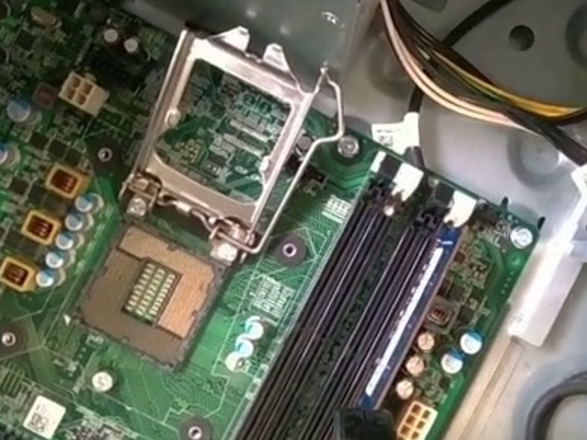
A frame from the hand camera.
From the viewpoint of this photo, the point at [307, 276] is 217mm away.
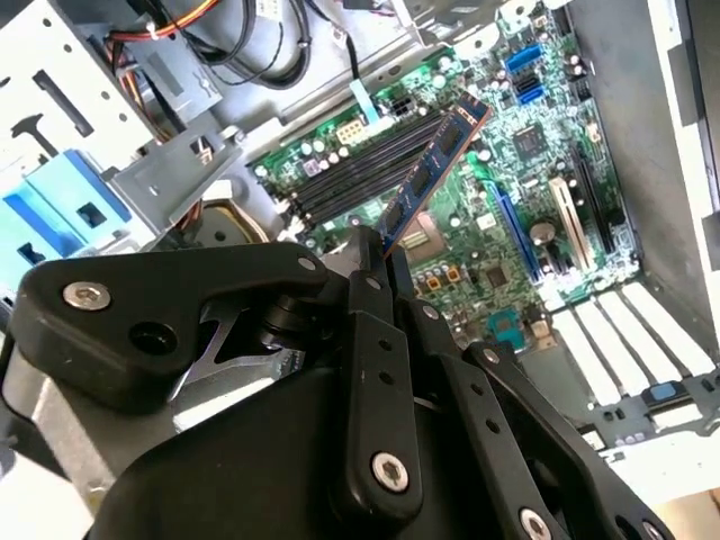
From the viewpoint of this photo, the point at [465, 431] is 78mm away.
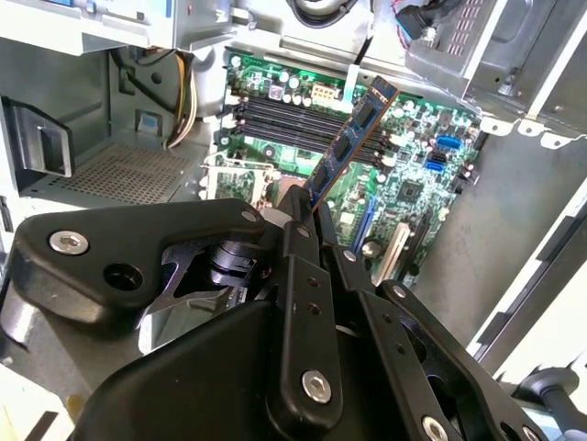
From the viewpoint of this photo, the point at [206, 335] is 71mm away.
